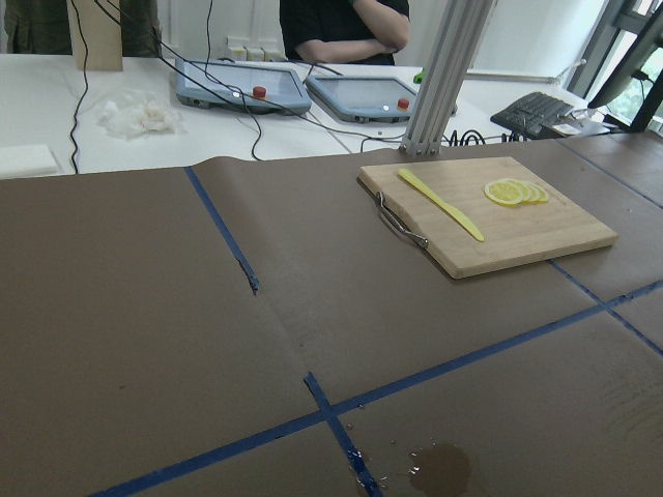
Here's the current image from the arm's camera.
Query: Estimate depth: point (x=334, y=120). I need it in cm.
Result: 113.5 centimeters
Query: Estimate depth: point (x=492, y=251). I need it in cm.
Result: 61.0 centimeters
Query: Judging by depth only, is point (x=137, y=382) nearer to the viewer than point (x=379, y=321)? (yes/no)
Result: Yes
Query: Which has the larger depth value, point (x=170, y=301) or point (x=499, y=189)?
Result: Point (x=499, y=189)
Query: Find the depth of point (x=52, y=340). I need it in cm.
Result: 39.6 centimeters
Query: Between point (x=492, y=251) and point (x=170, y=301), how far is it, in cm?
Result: 39.1 centimeters
